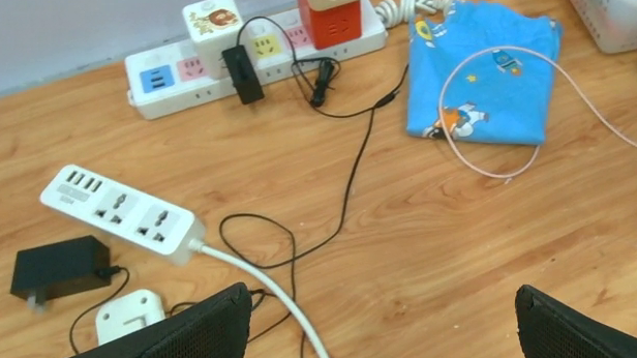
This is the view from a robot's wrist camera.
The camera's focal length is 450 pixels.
- I'm about to grab the white adapter at <131, 215>. How wide is it in cm? Answer in JSON.
- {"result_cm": 4.9}
- I'm about to grab the black plug at <62, 268>. How wide is it in cm? Answer in JSON.
- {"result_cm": 4.9}
- Is the white power strip at <172, 84> farther from the camera than the white adapter at <131, 215>, or is it the other way around? Answer in JSON.
- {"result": "white power strip"}
- the depth at the black plug at <62, 268> in cm? Answer in JSON.
- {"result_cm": 40.5}
